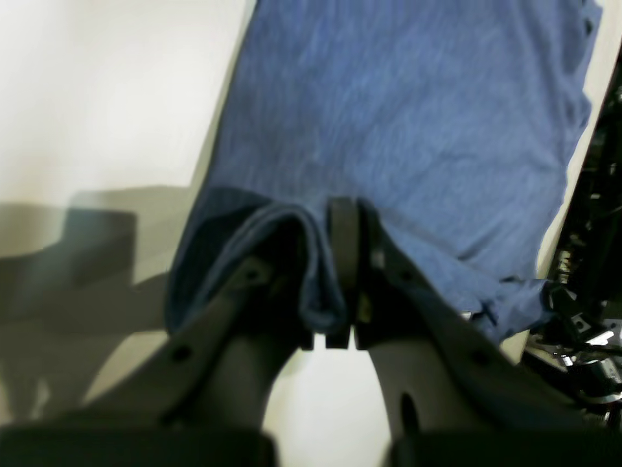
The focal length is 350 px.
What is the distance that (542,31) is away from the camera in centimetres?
30.7

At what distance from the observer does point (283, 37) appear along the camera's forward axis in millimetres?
131

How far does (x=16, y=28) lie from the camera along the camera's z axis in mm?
85

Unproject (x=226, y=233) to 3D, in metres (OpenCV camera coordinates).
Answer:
(-0.031, 0.000, 0.134)

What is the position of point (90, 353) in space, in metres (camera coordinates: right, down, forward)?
(-0.067, 0.036, 0.112)

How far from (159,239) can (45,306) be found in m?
0.034

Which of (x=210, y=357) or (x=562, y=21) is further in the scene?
(x=562, y=21)

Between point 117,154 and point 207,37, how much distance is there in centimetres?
4.6

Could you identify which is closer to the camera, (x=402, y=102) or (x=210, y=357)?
(x=210, y=357)

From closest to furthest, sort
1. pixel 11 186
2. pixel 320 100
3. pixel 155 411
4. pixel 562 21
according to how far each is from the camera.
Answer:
1. pixel 155 411
2. pixel 11 186
3. pixel 320 100
4. pixel 562 21

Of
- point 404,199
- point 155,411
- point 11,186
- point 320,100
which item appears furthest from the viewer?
point 404,199

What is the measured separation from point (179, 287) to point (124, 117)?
0.056m

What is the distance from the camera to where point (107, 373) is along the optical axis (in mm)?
117

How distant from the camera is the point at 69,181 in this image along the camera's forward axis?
99 millimetres

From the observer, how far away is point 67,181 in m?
0.098

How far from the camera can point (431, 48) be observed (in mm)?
197

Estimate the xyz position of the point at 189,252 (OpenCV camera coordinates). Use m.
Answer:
(-0.042, 0.007, 0.126)

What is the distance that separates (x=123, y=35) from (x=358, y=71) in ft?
0.322

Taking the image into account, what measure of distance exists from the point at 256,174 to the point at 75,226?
0.060 metres

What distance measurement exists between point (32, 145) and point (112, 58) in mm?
30

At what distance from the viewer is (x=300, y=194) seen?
0.508 feet

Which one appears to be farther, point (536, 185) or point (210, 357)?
point (536, 185)

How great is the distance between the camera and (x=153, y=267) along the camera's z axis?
0.119 metres
